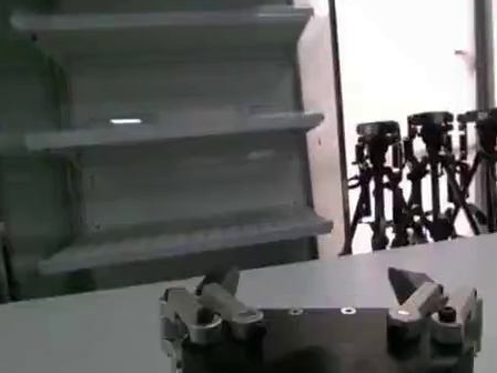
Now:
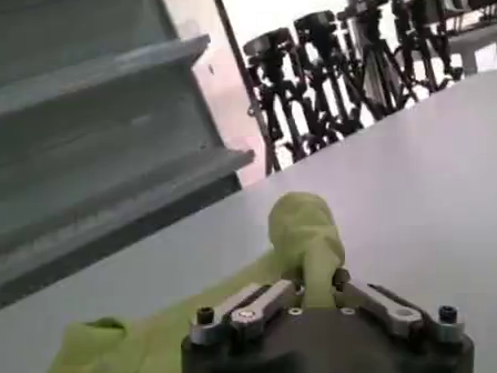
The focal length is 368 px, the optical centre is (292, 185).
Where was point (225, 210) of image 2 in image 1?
[270, 276]
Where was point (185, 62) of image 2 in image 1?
[302, 131]
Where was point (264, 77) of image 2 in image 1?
[367, 157]
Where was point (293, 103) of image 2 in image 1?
[385, 189]
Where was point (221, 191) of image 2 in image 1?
[297, 248]
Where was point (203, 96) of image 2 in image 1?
[308, 161]
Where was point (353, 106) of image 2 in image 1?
[450, 206]
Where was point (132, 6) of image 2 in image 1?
[275, 74]
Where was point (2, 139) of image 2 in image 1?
[146, 154]
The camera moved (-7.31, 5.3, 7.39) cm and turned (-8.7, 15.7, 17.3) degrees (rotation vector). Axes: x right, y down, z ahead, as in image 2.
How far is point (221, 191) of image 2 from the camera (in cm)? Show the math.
In image 1: (297, 248)
Lens distortion: small
With the camera's turn undone = (297, 248) rotated by (8.7, -15.7, -17.3) degrees = (207, 204)
Shift in x = 207 − 221 = -14 px
Pixels from centre = 207 − 292 = -85 px
Depth = (focal length × move right − pixels from centre × move ahead) / shift = (368 × (-7.31) − (-85) × 7.39) / (-14) = (-2690.08 − (-628.15)) / (-14) = -2061.93 / (-14) = 147.3 cm
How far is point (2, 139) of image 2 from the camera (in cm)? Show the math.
In image 1: (146, 154)
Lens distortion: small
With the camera's turn undone = (146, 154) rotated by (8.7, -15.7, -17.3) degrees = (-4, 158)
Shift in y = 158 − 139 = 19 px
Pixels from centre = 158 − 185 = -27 px
Depth = (focal length × move down − pixels from centre × move ahead) / shift = (368 × 5.3 − (-27) × 7.39) / 19 = (1950.4 − (-199.53)) / 19 = 2149.93 / 19 = 113.2 cm
